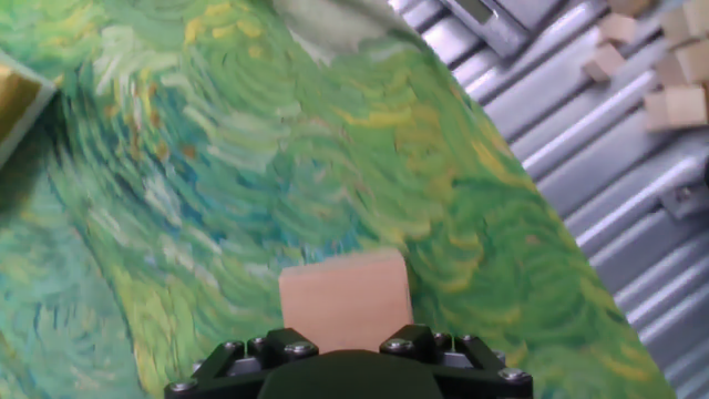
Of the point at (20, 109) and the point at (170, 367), the point at (170, 367) is lower.
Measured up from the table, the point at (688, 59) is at 2.1 cm.
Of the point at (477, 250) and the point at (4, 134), the point at (4, 134) is higher.
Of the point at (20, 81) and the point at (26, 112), the point at (20, 81) is higher.
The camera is 41.4 cm above the table.
